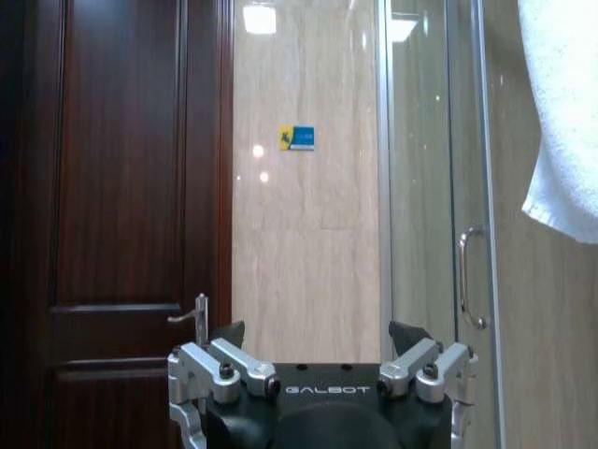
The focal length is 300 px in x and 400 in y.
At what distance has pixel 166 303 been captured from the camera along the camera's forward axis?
106.0cm

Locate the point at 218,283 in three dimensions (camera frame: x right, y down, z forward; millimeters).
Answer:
(-272, 136, 972)

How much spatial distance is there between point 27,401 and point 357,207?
1.200m

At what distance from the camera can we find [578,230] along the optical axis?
46.0cm

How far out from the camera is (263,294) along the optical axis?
100.1 centimetres

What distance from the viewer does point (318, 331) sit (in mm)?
1010

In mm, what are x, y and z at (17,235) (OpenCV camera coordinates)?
(-963, 22, 1015)

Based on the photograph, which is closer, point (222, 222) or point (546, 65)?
point (546, 65)

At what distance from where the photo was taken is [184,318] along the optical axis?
1.014m

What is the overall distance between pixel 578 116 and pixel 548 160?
0.268 feet

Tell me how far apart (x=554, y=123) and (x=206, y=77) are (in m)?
1.039

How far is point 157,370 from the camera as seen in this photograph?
3.419 feet

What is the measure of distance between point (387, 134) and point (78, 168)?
1.087m

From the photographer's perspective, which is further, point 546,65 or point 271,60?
point 271,60

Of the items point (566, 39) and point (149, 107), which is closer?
point (566, 39)

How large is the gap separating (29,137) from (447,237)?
1.355 meters

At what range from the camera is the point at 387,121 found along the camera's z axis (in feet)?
3.465

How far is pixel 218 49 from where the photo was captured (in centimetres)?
104.8

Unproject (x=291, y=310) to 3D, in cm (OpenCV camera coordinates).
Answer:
(-3.6, 20.6, 100.6)

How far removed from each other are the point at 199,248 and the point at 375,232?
62.2 cm

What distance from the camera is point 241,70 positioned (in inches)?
41.39
